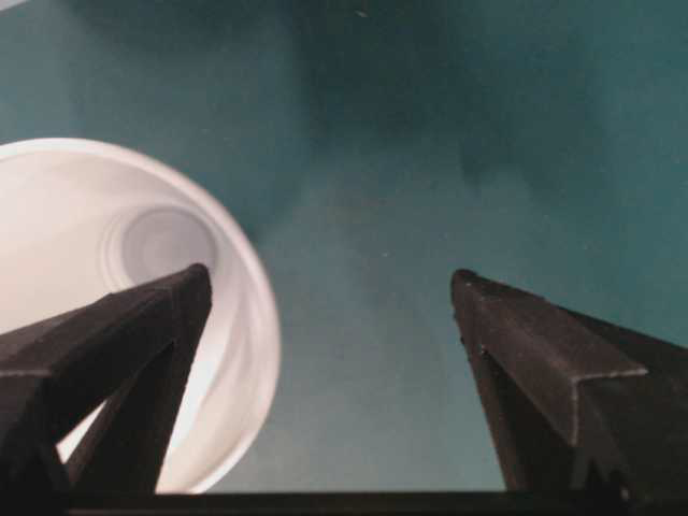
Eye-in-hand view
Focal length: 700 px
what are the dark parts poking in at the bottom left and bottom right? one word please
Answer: fingers
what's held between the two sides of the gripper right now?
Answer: nothing, it's open
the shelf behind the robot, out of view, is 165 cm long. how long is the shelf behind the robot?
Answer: the shelf is 165 cm long.
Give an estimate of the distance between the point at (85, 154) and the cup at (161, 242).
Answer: 74 millimeters
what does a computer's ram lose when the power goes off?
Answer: the data stored in it
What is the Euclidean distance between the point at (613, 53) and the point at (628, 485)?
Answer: 152 millimeters
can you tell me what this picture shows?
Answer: a round white cup or bowl sits at the left on a dark teal surface, with an open dark gripper reaching in from the bottom corners.
